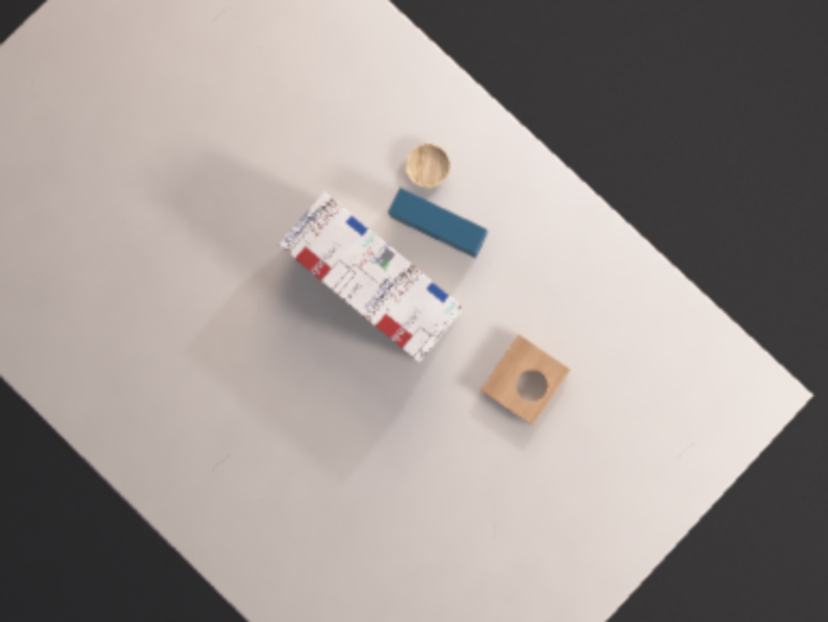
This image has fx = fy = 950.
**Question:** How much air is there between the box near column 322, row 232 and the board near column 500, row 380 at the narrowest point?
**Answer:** 6.8 cm

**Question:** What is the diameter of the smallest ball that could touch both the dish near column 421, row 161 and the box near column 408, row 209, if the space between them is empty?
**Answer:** 1.5 cm

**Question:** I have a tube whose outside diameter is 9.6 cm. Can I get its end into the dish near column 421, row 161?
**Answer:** no

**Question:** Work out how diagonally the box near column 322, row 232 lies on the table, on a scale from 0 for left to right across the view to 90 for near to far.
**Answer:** 40 deg

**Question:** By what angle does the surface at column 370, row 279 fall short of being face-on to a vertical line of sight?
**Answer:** 0 deg

